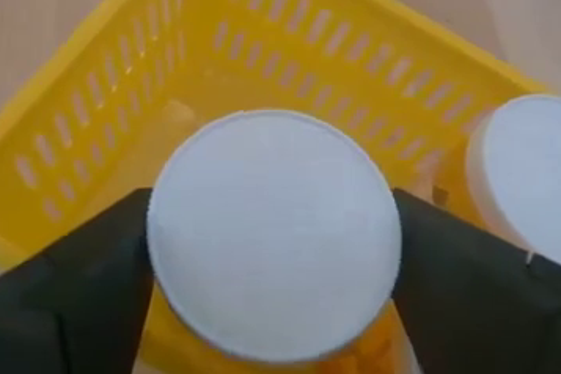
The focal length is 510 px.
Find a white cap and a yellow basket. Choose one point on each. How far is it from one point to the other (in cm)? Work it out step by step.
White cap: at (275, 219), depth ≈ 8.8 cm
Yellow basket: at (238, 25), depth ≈ 16.8 cm
Offset across the image ≈ 5.2 cm
Depth offset = 16.8 - 8.8 = 8.0 cm
Total distance = √(offset across the image² + depth offset²) = √(5.2² + 8.0²) = 9.5 cm
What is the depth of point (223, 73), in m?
0.19
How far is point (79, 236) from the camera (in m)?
0.08
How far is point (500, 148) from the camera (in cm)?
11.2
